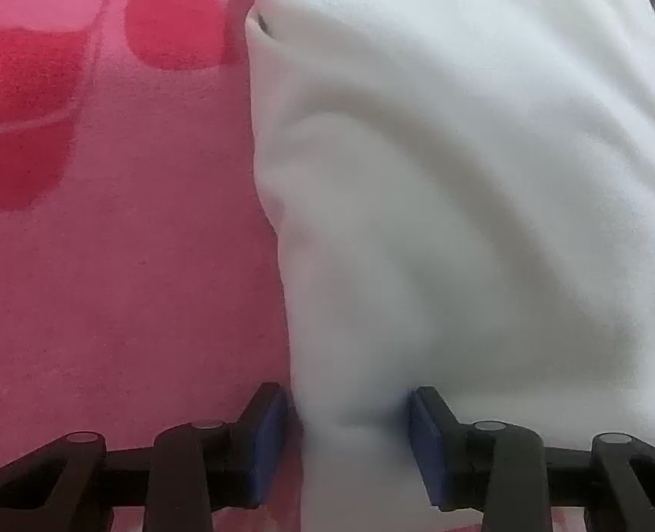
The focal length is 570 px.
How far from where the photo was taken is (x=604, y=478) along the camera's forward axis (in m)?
0.080

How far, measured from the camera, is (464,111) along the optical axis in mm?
164

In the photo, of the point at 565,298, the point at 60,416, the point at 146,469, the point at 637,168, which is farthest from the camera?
the point at 637,168

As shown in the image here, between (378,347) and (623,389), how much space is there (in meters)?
0.085

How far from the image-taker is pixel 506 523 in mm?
69

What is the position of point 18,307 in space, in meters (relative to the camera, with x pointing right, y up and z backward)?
(-0.081, -0.011, -0.134)

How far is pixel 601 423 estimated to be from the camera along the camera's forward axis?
155 millimetres

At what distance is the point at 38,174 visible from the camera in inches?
5.82

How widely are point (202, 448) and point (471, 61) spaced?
145mm

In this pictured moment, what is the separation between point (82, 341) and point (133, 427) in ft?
0.086

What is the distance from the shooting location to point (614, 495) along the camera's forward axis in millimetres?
73

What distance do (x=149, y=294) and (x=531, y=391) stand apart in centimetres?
11.2

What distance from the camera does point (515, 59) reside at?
0.604 feet

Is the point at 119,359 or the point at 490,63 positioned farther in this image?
the point at 490,63

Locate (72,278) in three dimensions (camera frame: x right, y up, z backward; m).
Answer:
(-0.069, -0.003, -0.144)

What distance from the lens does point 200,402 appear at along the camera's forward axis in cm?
15.0

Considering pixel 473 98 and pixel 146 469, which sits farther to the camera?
pixel 473 98

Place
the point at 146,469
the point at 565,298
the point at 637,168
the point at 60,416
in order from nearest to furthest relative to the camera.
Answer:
the point at 146,469
the point at 60,416
the point at 565,298
the point at 637,168

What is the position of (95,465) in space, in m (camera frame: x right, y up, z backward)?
(-0.037, -0.032, -0.083)

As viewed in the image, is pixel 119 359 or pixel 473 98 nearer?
pixel 119 359

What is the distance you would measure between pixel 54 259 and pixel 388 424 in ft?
0.326

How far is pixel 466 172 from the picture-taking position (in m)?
0.158
